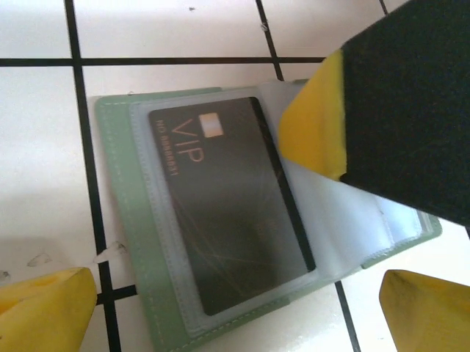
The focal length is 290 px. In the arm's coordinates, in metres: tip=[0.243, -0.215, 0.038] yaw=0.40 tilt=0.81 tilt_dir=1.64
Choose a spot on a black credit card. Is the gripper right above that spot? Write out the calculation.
Black credit card: at (242, 230)
Spot straight below the gripper: (215, 279)
Offset right in the picture ≈ 0.012 m
Offset up in the picture ≈ 0.020 m
Picture right, in the arm's axes = (cos(yaw), sin(yaw)) = (cos(0.40), sin(0.40)) = (0.921, 0.389)
Picture up, in the arm's axes = (-sin(yaw), cos(yaw)) = (-0.389, 0.921)
Move = offset right · picture right + offset up · picture up = 0.012 · (0.921, 0.389) + 0.020 · (-0.389, 0.921) = (0.003, 0.023) m
New position = tip + move = (0.243, -0.215) + (0.003, 0.023) = (0.246, -0.192) m
Distance to move = √(0.003² + 0.023²) = 0.023 m
Lined up (within 0.02 m)? 0.023 ≥ 0.02, so no
